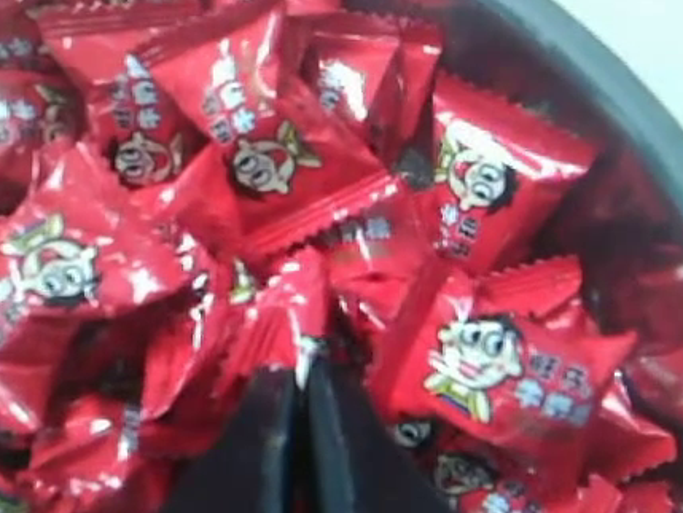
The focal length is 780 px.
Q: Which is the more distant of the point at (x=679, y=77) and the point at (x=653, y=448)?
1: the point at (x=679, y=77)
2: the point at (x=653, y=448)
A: 1
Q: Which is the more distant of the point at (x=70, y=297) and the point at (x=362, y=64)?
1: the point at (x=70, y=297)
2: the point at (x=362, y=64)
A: 2
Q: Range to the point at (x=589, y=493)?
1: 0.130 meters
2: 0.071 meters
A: 1
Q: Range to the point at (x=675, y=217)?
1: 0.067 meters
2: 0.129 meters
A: 2
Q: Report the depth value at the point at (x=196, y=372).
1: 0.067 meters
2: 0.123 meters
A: 2
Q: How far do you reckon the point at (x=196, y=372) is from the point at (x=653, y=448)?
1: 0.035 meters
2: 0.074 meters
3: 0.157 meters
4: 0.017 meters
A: 2
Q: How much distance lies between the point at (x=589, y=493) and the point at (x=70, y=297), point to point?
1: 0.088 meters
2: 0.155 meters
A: 1
